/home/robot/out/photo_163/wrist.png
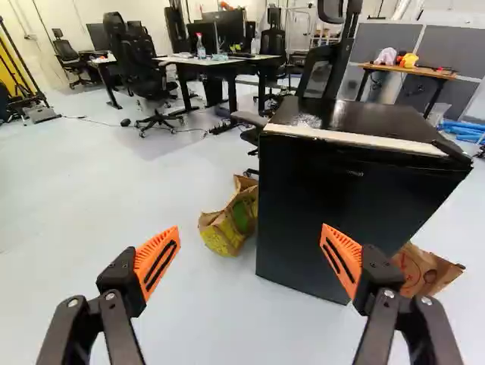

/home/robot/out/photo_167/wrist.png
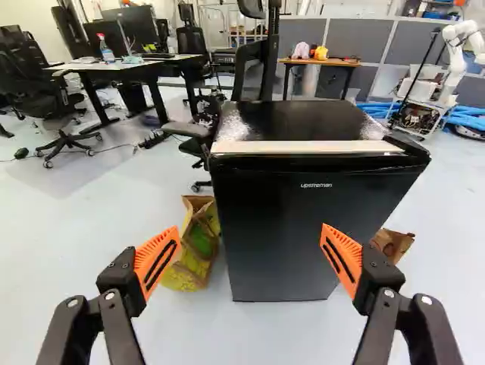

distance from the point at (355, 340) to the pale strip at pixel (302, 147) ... 0.897 m
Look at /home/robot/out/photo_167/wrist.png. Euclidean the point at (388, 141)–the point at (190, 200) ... 0.845 m
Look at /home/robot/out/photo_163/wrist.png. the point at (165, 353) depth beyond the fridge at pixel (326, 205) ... 0.204 m
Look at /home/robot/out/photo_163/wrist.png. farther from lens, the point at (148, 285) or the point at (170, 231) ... The point at (170, 231)
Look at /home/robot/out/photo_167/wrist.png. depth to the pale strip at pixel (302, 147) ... 0.402 m
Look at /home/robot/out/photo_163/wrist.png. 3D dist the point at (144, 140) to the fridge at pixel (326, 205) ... 2.470 m
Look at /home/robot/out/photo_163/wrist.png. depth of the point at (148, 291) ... 0.129 m
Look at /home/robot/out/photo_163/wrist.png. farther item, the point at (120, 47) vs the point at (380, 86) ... The point at (380, 86)
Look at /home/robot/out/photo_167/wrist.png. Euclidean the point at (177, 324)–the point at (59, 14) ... 4.432 m
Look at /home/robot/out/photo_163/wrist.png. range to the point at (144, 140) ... 2.299 m
